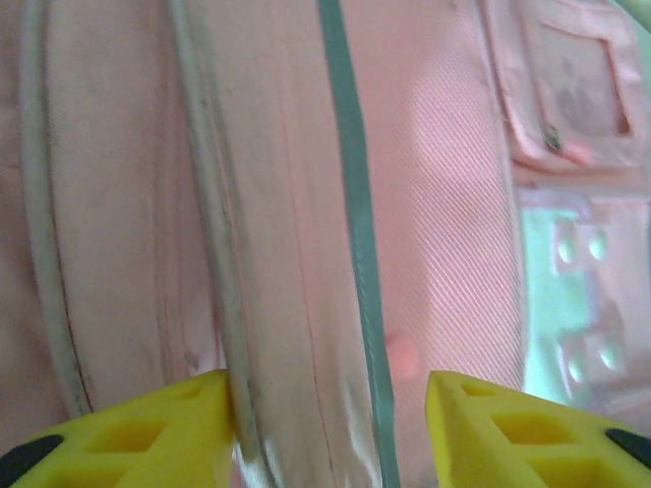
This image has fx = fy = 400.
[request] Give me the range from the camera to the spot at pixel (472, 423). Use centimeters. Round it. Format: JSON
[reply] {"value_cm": 7}
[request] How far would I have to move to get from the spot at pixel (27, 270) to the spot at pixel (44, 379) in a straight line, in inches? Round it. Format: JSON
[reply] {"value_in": 1}
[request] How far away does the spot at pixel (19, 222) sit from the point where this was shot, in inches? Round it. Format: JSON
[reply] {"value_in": 4}
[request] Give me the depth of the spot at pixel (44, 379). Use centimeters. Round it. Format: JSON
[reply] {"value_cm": 11}
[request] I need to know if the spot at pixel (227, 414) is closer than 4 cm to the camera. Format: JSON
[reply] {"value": false}
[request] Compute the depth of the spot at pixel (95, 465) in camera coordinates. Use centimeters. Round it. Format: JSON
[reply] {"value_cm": 6}
